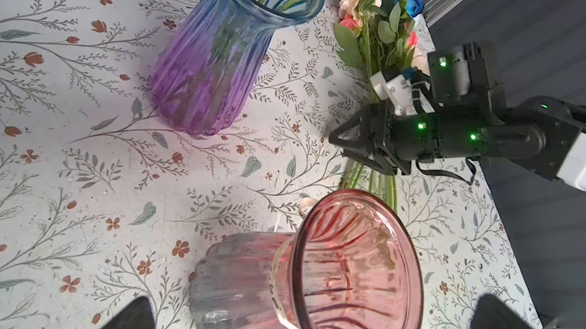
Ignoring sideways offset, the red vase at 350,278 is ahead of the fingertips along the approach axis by 11 centimeters.
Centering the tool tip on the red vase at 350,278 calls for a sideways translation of 3 centimeters to the right.
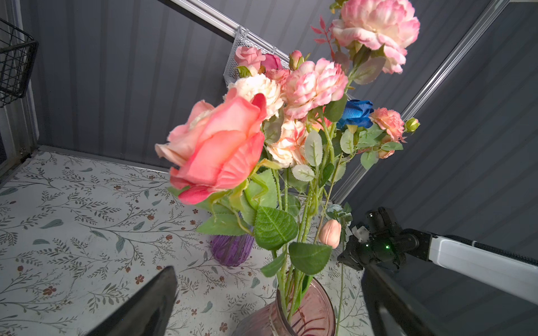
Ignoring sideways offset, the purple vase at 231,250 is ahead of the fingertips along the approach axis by 27 centimeters.
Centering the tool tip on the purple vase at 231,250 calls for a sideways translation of 9 centimeters to the left.
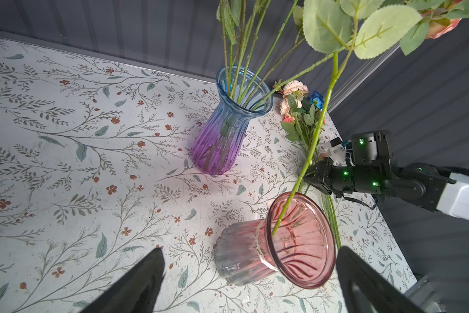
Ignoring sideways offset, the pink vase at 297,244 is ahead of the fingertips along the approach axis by 11 centimeters.
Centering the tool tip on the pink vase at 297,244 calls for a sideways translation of 7 centimeters to the right.
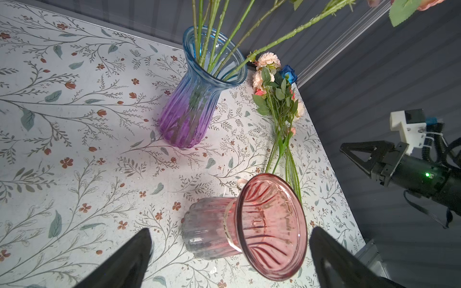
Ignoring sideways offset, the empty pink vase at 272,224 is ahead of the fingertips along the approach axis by 9 centimeters.
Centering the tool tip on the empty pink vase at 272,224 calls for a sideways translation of 6 centimeters to the right.
